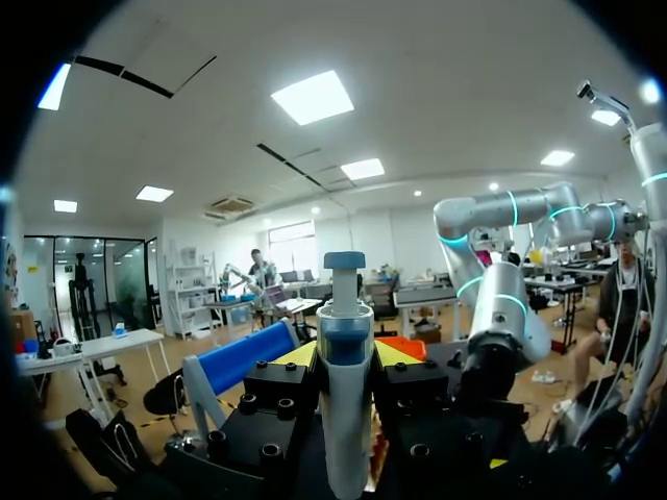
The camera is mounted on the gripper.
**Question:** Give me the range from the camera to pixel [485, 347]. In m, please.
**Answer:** Looks like 0.212 m.

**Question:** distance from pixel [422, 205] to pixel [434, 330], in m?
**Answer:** 3.699 m

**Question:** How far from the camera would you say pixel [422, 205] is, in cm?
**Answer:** Roughly 518.0 cm.

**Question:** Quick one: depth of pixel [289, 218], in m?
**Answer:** Depth: 5.338 m.

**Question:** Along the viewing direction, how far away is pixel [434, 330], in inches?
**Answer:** 92.2 in.

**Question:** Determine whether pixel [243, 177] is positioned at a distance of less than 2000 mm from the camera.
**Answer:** nope

